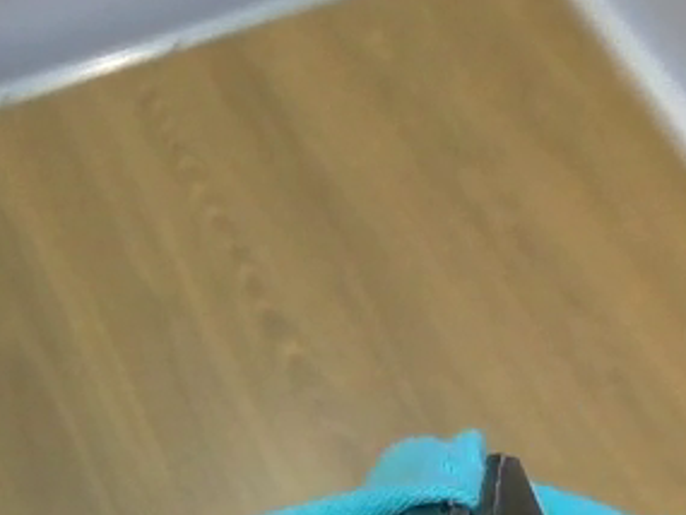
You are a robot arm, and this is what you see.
Distance from camera: which is greater, pixel (458, 15) or pixel (104, 287)? Pixel (458, 15)
What depth does the camera see pixel (395, 6) at? A rough figure will do. 29 inches
Depth to pixel (227, 34), please. A rough figure will do. 29 inches
Is pixel (602, 75) nearer the camera than pixel (403, 383), or is it the reverse? Pixel (403, 383)
